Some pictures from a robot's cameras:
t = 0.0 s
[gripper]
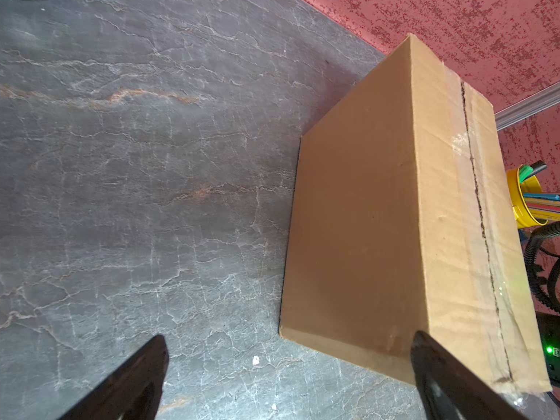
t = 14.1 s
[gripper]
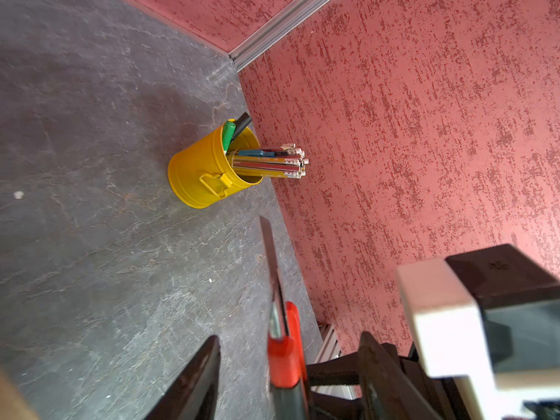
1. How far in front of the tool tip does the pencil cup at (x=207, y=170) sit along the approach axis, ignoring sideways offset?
~256 mm.
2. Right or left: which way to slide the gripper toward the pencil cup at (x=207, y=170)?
Left.
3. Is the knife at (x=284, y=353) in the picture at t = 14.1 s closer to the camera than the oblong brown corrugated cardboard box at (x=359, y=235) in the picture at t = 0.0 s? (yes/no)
Yes.
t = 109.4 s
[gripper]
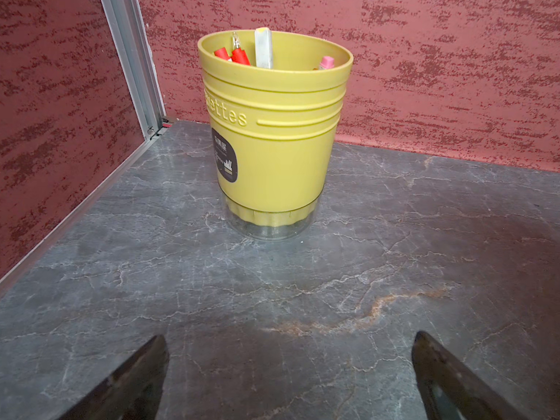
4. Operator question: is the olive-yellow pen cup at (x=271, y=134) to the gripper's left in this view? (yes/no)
Yes.
